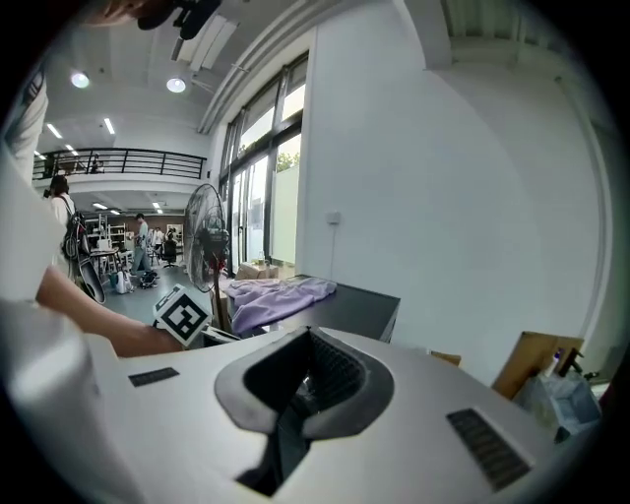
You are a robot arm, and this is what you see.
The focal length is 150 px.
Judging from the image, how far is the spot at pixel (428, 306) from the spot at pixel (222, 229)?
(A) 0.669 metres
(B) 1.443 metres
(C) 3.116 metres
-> B
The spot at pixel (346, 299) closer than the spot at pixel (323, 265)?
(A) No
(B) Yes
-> B
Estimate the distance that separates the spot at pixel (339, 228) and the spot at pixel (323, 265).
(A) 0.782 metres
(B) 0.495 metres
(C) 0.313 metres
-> C
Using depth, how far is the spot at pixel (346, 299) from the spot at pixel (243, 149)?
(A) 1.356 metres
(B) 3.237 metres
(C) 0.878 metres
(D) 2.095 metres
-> B
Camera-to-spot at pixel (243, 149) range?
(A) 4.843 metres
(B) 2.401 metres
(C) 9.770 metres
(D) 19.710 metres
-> B
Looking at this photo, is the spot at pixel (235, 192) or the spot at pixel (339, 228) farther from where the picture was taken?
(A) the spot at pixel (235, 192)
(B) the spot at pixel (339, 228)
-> A
